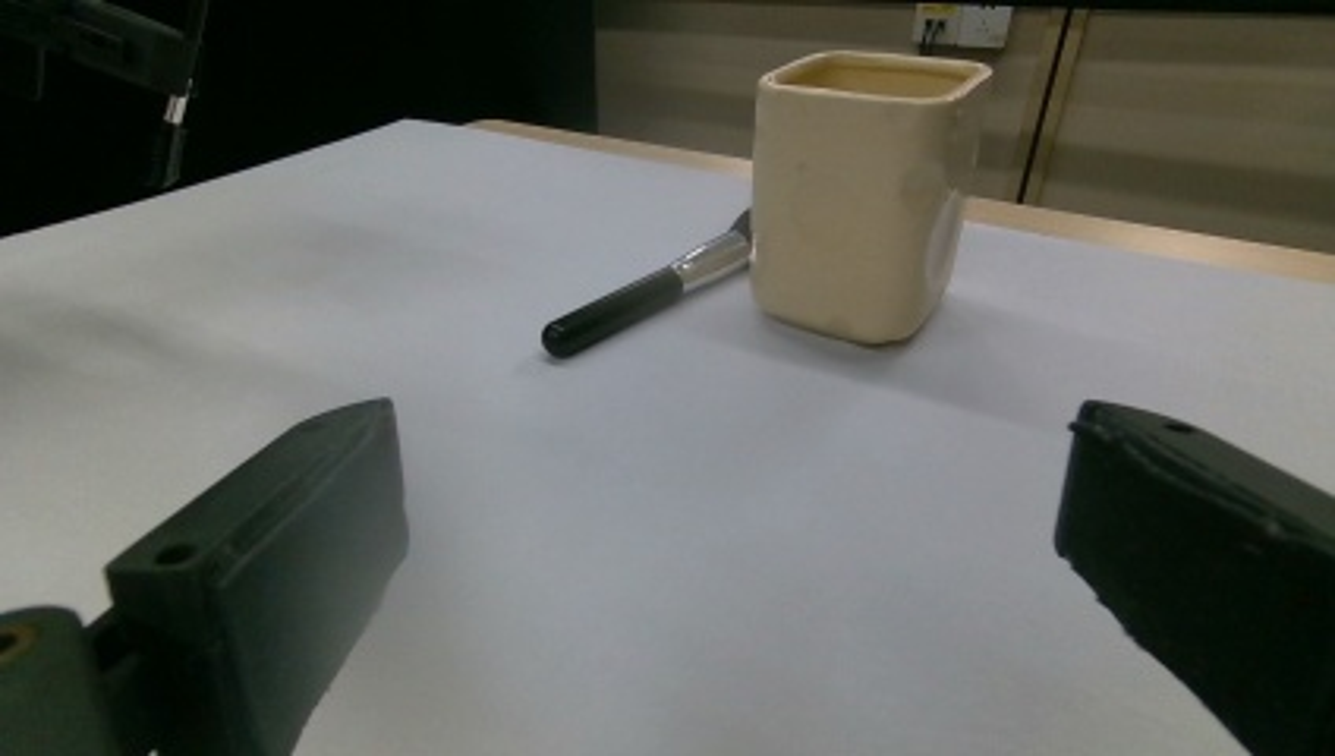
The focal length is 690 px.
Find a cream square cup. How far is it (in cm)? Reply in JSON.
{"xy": [864, 155], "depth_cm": 26.0}
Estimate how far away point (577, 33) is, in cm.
134.8
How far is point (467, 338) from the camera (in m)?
0.33
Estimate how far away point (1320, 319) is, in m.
0.32
